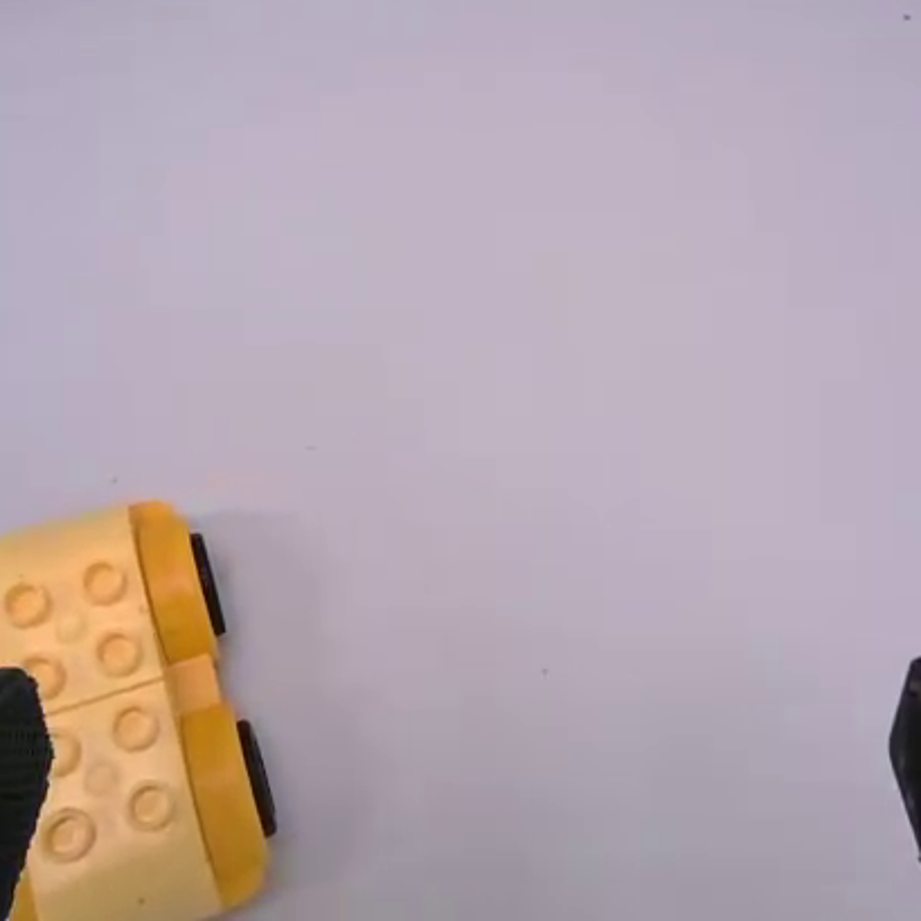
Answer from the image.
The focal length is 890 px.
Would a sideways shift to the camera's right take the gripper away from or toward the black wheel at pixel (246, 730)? away from
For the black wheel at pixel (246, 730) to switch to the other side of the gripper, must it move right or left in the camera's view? right
